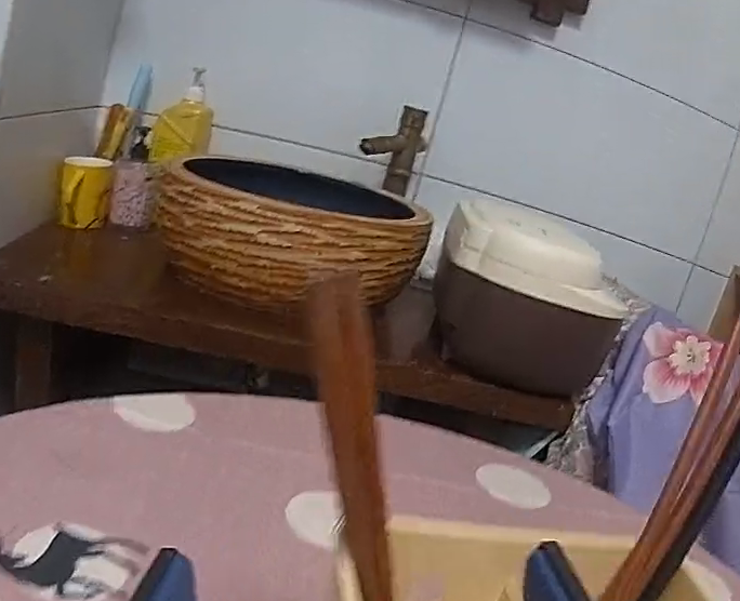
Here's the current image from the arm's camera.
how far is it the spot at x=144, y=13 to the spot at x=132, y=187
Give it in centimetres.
Roughly 33 centimeters

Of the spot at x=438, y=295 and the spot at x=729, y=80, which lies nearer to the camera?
The spot at x=438, y=295

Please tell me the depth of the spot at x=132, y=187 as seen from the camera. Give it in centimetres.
Roughly 100 centimeters

